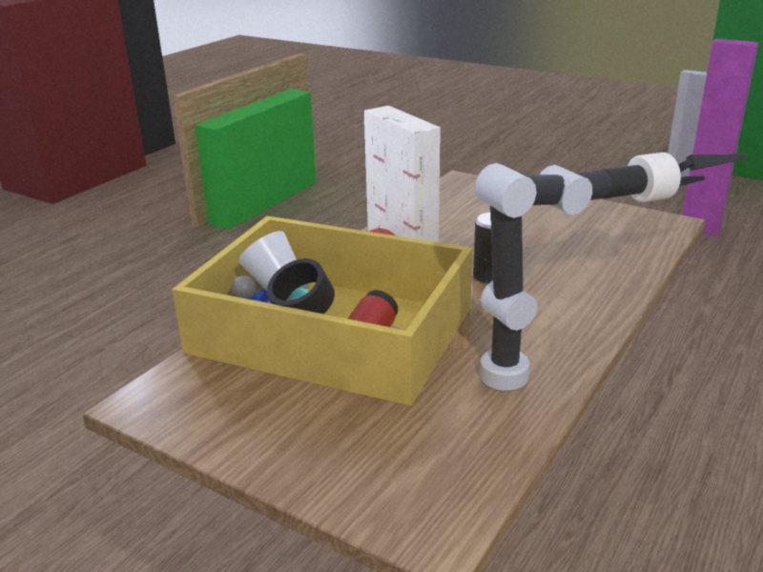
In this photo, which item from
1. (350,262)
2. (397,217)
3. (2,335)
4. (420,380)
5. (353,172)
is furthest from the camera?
(353,172)

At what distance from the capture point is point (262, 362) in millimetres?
1241

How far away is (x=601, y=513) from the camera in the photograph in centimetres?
198.1

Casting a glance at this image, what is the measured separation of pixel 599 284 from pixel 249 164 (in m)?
2.338

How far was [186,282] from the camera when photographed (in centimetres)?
126.1

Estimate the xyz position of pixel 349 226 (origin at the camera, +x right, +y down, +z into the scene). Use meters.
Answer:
(-0.142, -0.265, 3.522)

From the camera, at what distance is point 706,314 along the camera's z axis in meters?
2.804

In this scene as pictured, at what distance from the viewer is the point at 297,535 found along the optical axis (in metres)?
1.940

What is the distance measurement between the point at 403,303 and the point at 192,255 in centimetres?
205.8

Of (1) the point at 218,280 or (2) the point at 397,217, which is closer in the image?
(1) the point at 218,280

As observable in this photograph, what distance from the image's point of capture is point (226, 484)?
1.033m

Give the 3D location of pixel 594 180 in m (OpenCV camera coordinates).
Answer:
(0.310, -0.153, 1.154)

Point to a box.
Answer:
(402, 173)

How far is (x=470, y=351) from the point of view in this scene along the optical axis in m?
1.289

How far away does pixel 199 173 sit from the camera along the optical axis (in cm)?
345.8

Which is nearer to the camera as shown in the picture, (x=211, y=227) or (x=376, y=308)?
(x=376, y=308)

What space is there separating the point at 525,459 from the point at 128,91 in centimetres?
354.3

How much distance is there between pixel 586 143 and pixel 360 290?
3.290 metres
